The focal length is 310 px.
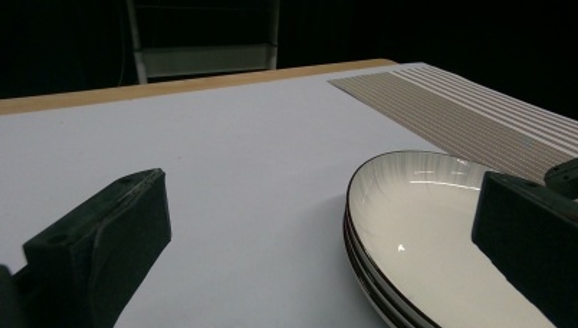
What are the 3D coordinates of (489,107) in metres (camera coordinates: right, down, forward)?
(0.326, -0.092, 0.503)

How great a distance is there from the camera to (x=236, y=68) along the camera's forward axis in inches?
72.74

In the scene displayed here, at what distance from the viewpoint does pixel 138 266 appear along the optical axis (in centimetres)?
7.1

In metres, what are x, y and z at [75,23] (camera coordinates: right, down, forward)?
(-0.916, -0.602, 1.337)

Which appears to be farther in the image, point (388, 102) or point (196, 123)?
point (388, 102)

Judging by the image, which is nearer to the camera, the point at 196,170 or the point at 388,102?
the point at 196,170

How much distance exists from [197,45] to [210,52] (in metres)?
0.080

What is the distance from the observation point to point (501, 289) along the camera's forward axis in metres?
0.206

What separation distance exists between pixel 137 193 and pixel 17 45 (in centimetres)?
173.8

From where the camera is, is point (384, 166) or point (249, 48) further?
point (249, 48)

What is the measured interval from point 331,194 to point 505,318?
0.151 metres

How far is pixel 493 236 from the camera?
0.279ft

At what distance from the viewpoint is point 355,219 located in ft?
0.714

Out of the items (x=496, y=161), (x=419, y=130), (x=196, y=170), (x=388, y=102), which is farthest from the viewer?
(x=388, y=102)

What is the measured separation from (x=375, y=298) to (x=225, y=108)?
0.314 metres

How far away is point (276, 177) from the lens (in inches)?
11.82

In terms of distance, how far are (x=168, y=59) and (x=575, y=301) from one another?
1805 mm

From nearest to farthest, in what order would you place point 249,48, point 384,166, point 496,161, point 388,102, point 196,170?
point 384,166 < point 196,170 < point 496,161 < point 388,102 < point 249,48

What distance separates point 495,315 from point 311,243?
12.4cm

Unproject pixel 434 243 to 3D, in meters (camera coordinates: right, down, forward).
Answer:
(0.111, 0.061, 0.235)

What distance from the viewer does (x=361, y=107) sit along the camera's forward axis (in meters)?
0.457

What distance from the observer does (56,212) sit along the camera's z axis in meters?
0.236

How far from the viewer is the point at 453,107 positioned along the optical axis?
19.08 inches
